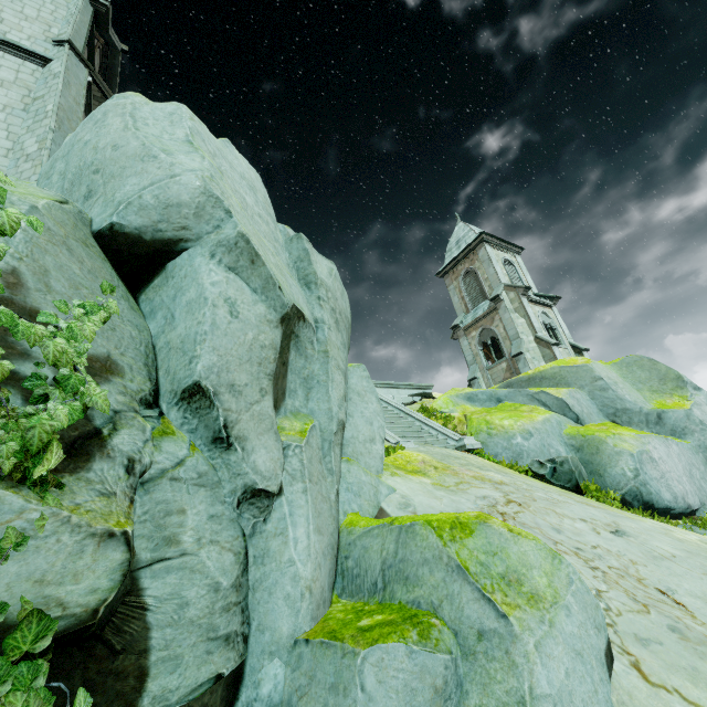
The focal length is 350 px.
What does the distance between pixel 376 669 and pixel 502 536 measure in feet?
6.08

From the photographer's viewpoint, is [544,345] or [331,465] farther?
[544,345]

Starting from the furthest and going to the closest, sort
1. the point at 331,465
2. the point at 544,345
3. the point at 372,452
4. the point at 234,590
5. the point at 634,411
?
the point at 544,345 > the point at 634,411 > the point at 372,452 > the point at 331,465 > the point at 234,590

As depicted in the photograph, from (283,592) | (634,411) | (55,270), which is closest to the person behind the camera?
(55,270)

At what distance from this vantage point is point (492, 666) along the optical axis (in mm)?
2939

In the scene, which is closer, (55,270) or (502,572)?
(55,270)

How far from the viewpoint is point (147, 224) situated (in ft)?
12.3

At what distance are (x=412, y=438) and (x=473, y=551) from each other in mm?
7634

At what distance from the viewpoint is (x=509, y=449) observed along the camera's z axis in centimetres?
1248

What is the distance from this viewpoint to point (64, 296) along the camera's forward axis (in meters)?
2.70

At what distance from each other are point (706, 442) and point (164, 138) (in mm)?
18979

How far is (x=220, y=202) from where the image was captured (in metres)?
4.01

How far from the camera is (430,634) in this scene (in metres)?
3.06

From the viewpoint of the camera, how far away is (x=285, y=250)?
622 centimetres

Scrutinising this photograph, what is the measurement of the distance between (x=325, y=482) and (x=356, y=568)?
1.04 meters

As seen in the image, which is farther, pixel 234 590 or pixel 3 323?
pixel 234 590

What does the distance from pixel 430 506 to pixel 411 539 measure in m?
1.86

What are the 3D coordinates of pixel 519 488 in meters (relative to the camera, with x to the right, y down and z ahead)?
(3.29, 2.68, 6.99)

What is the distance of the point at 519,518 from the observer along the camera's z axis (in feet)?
18.8

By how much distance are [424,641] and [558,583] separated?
1465 millimetres

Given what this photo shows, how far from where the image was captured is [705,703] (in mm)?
2955

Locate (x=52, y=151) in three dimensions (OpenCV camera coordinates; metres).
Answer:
(-7.88, -5.28, 9.25)

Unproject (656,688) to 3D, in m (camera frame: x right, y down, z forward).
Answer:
(2.64, 2.92, 3.08)
